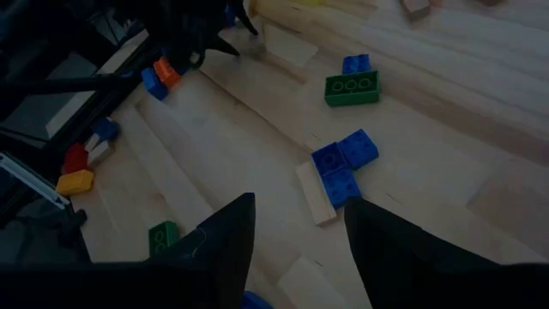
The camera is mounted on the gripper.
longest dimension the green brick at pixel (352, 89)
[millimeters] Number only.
63
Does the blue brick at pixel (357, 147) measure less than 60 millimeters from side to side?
yes
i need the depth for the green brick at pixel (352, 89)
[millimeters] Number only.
335
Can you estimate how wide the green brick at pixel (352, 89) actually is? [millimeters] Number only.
37
